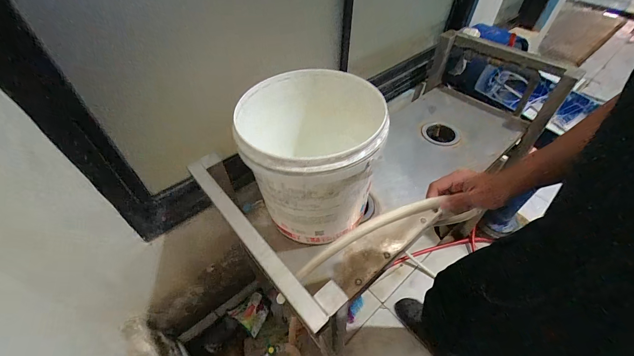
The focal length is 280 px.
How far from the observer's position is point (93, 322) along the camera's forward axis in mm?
720

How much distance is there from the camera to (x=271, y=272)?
1.463ft

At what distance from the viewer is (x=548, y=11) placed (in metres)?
1.870

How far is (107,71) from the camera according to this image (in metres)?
0.592

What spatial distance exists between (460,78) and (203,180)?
1087 millimetres

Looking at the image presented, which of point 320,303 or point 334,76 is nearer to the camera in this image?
point 320,303

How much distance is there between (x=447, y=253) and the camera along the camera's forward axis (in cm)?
140.9

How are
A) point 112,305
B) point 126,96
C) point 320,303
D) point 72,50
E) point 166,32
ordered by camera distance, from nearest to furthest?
point 320,303 → point 166,32 → point 72,50 → point 126,96 → point 112,305

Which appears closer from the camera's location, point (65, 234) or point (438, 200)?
point (438, 200)

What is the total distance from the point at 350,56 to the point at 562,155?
0.719 metres

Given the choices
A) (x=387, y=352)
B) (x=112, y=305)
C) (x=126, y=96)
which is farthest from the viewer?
(x=387, y=352)

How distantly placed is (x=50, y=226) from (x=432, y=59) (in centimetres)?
134.8

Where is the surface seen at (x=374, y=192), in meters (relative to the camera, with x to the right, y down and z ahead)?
(0.159, 0.039, 0.775)

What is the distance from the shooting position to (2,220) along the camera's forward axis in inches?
19.31

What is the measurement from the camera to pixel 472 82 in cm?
115.1

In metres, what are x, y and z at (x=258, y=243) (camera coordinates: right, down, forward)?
(-0.101, 0.112, 0.479)

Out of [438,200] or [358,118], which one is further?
[358,118]

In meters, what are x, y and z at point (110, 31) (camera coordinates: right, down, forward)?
(-0.357, -0.254, 0.486)

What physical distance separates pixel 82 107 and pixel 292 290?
48.1 cm

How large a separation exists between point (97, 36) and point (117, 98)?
19.2 cm

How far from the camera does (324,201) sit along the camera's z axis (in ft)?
1.809

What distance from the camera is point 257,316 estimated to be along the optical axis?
1203 millimetres

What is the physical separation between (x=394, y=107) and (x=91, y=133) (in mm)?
977
